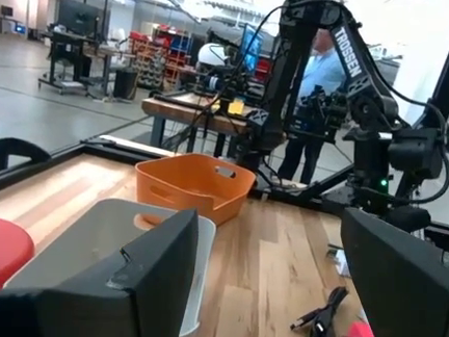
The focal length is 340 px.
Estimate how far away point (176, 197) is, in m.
0.495
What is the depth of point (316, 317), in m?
0.385
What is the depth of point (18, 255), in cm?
34.7
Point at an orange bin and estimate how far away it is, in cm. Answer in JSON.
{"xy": [196, 181], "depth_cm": 68.3}
